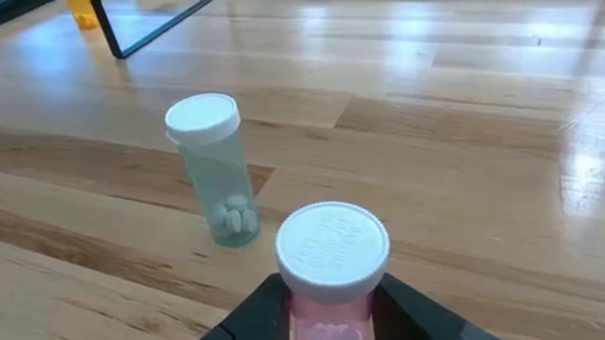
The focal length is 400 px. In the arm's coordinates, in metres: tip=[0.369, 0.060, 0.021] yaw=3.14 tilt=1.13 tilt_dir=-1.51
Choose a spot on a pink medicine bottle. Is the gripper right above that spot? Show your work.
Pink medicine bottle: at (331, 237)
Spot straight below the gripper: (336, 288)
Gap right in the image ≈ 0.001 m
Gap up in the image ≈ -0.001 m
Image right, in the arm's axes = (cos(yaw), sin(yaw)) = (cos(3.14), sin(3.14)) = (-1.000, 0.002)
Image up, in the arm's axes = (-sin(yaw), cos(yaw)) = (-0.002, -1.000)
Move = gap right × image right + gap up × image up = 0.001 × (-1.000, 0.002) + (-0.001) × (-0.002, -1.000) = (-0.001, 0.001) m
Goal = tip + move = (0.369, 0.060) + (-0.001, 0.001) = (0.368, 0.061) m
Length of the move = √((-0.001)² + 0.001²) = 0.001 m
Lined up (within 0.02 m)? 0.001 < 0.02, so yes
